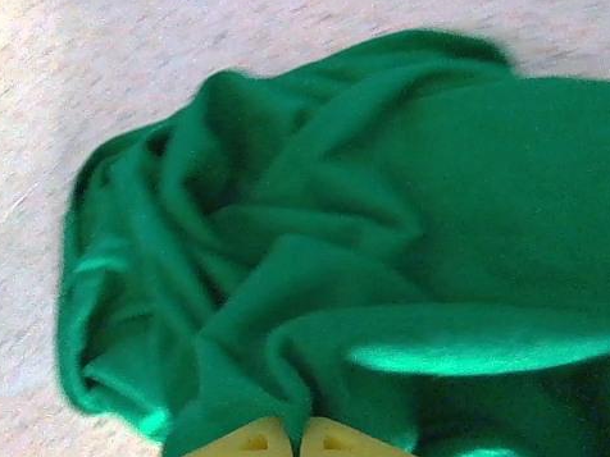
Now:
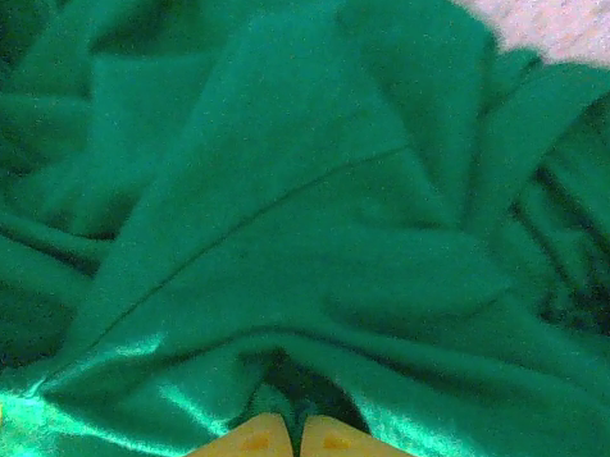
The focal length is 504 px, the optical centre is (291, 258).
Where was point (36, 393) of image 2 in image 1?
hidden
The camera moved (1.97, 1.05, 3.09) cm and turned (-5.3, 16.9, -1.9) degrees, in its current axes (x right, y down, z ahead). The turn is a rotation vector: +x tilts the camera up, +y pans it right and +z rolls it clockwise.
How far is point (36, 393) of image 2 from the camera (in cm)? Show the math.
Match in image 1: hidden, so can't triangulate
Depth by eye: about 11.1 cm
